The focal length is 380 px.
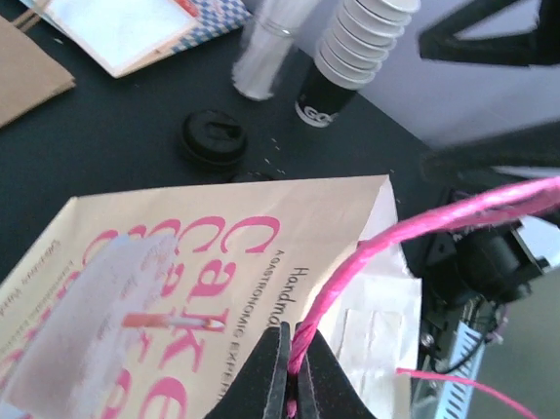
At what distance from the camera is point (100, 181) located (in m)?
0.427

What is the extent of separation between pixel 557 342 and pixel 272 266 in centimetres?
59.1

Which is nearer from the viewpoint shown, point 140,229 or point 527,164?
point 527,164

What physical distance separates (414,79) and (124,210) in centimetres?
57.7

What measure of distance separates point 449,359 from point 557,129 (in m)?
0.414

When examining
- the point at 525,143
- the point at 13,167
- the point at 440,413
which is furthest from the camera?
the point at 440,413

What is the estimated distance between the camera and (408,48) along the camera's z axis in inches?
25.38

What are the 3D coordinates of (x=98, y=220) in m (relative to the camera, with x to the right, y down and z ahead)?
(-0.137, 0.008, 0.290)

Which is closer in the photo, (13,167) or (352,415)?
(352,415)

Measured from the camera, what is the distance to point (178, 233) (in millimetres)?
231

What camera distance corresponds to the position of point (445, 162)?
0.523ft

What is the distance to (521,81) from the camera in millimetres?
599

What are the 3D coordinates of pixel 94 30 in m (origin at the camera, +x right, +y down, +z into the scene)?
(-0.239, -0.230, 0.497)

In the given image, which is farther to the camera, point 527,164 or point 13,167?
point 13,167

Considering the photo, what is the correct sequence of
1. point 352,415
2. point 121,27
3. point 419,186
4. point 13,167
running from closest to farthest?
1. point 352,415
2. point 13,167
3. point 121,27
4. point 419,186

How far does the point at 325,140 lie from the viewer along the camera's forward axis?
0.588 m

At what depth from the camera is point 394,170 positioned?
2.014 feet

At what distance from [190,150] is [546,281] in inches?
23.44

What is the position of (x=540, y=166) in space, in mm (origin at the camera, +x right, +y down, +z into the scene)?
(96, -16, 137)

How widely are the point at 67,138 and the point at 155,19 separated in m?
0.216

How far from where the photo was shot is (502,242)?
0.401 metres

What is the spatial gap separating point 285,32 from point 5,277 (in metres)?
0.407

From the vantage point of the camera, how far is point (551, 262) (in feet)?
1.232
